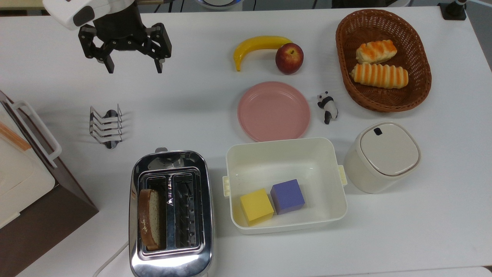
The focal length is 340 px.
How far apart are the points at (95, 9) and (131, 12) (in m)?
0.063
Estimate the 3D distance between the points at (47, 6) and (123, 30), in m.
0.106
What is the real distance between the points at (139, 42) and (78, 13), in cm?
13.5
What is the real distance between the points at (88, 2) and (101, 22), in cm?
5.6
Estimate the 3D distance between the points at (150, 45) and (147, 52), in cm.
1.7
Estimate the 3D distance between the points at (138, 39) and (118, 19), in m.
0.068
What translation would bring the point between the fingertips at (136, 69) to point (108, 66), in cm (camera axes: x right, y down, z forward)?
-4.4, 0.0, -2.4
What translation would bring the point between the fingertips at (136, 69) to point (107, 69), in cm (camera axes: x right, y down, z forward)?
-4.9, 0.4, -1.7
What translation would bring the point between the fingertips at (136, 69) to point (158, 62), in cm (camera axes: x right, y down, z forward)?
5.0, -0.6, -2.9
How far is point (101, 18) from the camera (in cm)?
51.6
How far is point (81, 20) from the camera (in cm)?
48.1
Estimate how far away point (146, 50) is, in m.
0.605
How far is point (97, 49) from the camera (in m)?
0.625
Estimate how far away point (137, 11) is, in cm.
55.0
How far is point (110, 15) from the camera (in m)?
0.517
